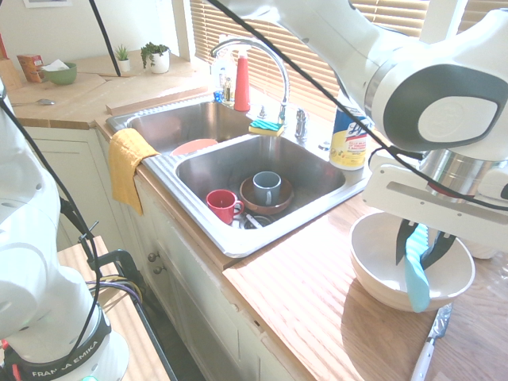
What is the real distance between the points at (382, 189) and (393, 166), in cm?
3.8
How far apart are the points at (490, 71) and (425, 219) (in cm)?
20.6
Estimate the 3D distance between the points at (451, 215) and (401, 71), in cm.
21.4
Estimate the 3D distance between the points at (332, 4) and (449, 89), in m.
0.150
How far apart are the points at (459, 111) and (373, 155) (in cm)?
15.5
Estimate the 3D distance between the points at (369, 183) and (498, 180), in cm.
14.3
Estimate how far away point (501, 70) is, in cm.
27.0
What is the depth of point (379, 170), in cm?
41.5
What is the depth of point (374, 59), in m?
0.327
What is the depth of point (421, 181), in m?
0.392
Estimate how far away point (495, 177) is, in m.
0.327
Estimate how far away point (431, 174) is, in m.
0.368
